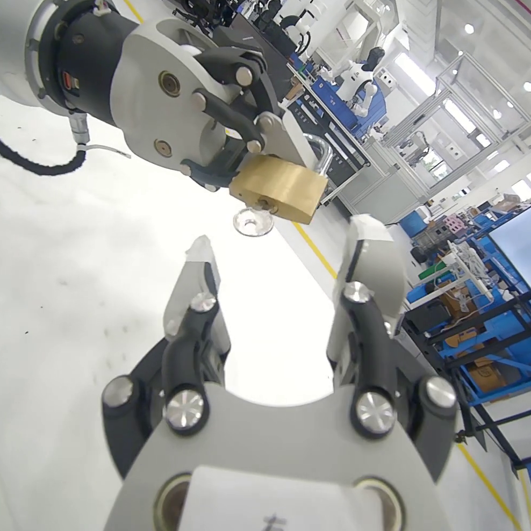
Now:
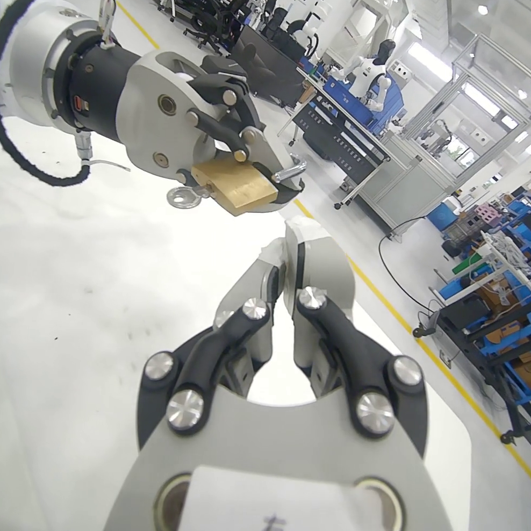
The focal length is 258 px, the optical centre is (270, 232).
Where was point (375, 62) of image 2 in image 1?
[363, 67]
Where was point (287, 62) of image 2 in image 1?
[277, 56]
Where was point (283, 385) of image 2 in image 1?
[257, 380]
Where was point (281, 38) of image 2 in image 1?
[273, 31]
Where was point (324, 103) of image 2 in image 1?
[311, 102]
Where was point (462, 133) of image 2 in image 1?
[438, 145]
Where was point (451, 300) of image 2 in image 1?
[415, 304]
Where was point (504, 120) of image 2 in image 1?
[478, 137]
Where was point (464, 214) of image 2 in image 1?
[433, 223]
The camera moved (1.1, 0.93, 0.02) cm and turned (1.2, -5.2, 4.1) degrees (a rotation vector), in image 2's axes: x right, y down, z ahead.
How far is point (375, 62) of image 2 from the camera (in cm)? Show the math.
In image 1: (363, 67)
Lens distortion: small
With the camera's turn undone = (363, 67) rotated by (-1.2, 5.2, -4.1) degrees = (377, 62)
Disparity in x = 377 − 375 = 2 px, too small to triangulate
Depth by eye ≈ 309.3 cm
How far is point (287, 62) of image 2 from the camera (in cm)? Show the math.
In image 1: (277, 56)
Lens distortion: small
With the camera's turn undone = (277, 56) rotated by (-1.2, 5.2, -4.1) degrees = (288, 62)
Disparity in x = 288 − 287 = 1 px, too small to triangulate
Depth by eye ≈ 375.1 cm
